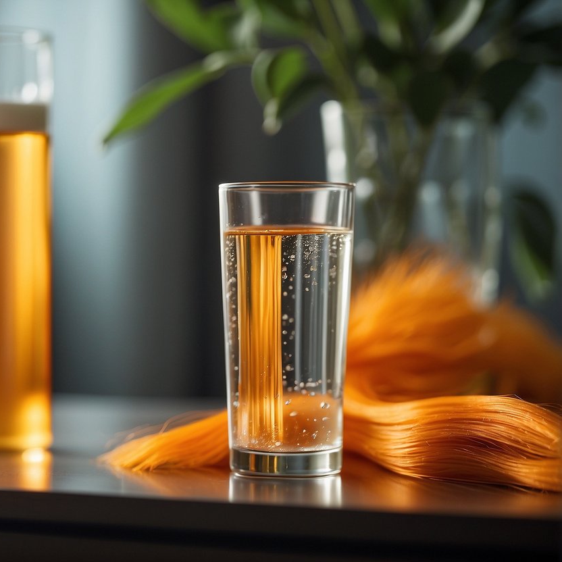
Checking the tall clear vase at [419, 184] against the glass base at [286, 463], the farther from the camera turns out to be the tall clear vase.
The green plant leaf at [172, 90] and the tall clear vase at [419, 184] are 188 millimetres apart.
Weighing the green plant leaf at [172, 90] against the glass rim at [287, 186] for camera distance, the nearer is the glass rim.
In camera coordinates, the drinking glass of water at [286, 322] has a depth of 654 millimetres.
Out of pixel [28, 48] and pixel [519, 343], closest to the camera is pixel [28, 48].
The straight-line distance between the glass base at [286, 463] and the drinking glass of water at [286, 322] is 64 millimetres.
